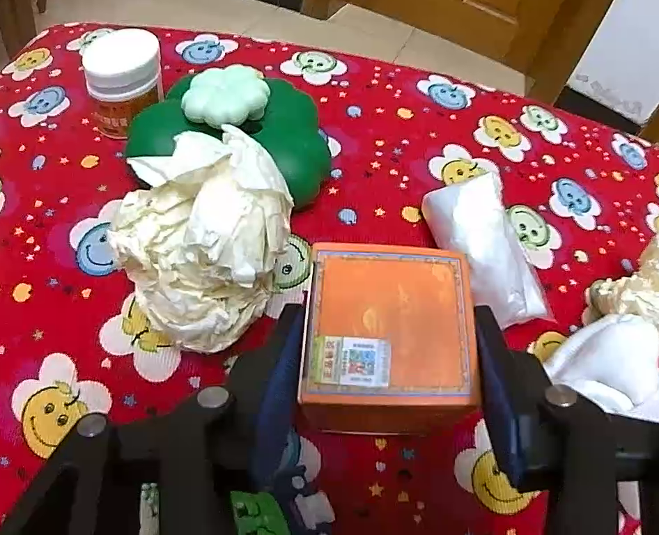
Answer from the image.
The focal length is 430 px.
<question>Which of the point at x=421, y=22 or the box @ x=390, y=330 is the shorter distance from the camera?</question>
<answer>the box @ x=390, y=330</answer>
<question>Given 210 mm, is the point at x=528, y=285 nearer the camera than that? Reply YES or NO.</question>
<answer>YES</answer>
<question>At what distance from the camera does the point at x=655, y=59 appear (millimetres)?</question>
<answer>972 mm</answer>
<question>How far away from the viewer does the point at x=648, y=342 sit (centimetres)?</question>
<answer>12.3 cm</answer>
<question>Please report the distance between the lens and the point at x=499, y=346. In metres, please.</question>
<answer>0.096 m</answer>
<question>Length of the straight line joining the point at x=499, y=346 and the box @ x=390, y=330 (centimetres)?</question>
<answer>2.7 cm</answer>
